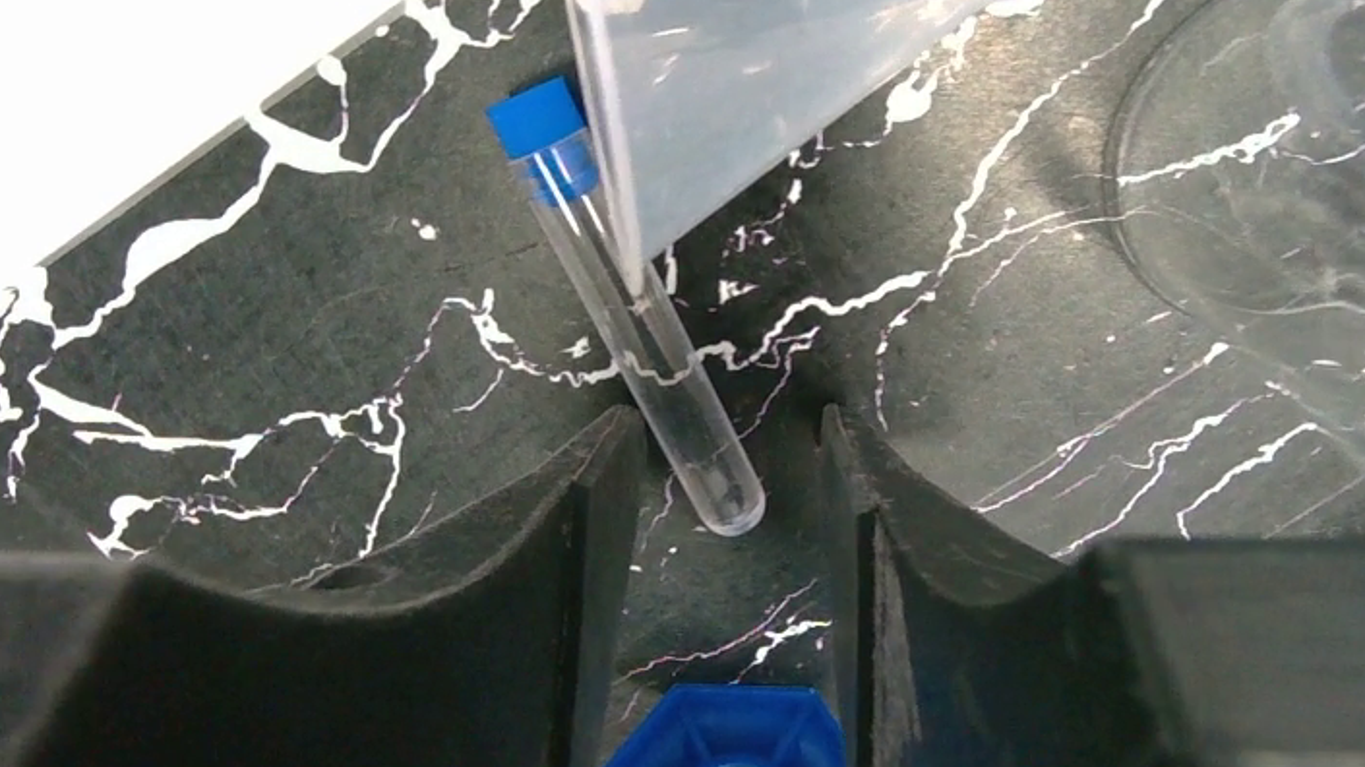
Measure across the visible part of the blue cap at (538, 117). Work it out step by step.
Actual size ≈ 1.3 cm
Edge pixels: (498, 136), (574, 101)
Apparent size = √((574 - 498)² + (136 - 101)²) = 84 px
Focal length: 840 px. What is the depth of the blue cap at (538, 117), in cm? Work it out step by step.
Depth = focal length × actual size / apparent size = 840 × 1.3 / 84 = 13.0 cm
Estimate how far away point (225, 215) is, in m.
0.141
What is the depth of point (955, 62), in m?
0.126
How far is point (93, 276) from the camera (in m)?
0.146
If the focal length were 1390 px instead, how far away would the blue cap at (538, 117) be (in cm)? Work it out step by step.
Depth = focal length × actual size / apparent size = 1390 × 1.3 / 84 = 21.5 cm
